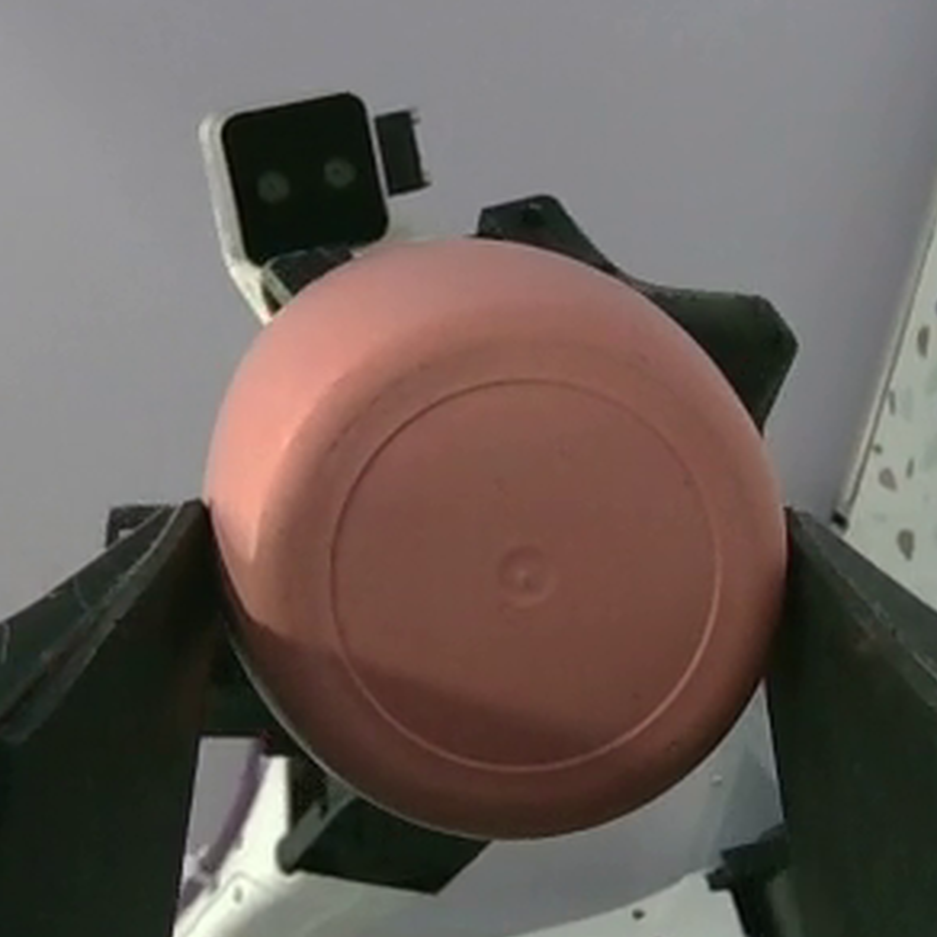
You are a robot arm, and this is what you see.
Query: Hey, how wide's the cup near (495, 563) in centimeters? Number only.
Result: 5.7
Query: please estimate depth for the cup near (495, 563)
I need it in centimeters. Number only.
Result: 12.3
